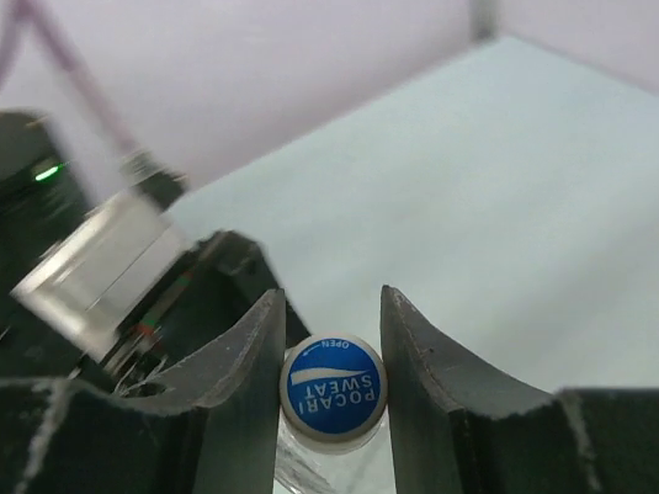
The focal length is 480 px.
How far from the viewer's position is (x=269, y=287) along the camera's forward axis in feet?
0.798

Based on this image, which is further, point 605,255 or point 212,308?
point 605,255

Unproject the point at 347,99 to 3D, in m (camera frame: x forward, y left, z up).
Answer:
(0.819, -0.032, 0.252)

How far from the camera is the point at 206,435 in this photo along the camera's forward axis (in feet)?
0.200

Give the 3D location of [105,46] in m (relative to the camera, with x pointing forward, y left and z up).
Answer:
(0.598, 0.280, 0.251)

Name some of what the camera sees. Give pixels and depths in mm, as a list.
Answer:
- small green light [48, 171]: 215 mm
- blue-topped cap [333, 393]: 114 mm

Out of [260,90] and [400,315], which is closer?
[400,315]

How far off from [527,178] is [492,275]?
158 mm

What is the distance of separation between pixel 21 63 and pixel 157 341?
530 millimetres

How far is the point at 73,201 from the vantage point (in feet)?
0.758

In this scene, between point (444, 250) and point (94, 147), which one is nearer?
point (444, 250)

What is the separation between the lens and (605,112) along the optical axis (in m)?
0.629

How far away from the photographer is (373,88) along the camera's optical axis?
0.831m

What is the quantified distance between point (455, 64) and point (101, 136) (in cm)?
55.7

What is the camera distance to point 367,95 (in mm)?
834

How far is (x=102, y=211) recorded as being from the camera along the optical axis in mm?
166

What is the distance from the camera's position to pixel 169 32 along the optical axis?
2.050ft

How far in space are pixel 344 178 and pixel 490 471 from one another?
24.20 inches
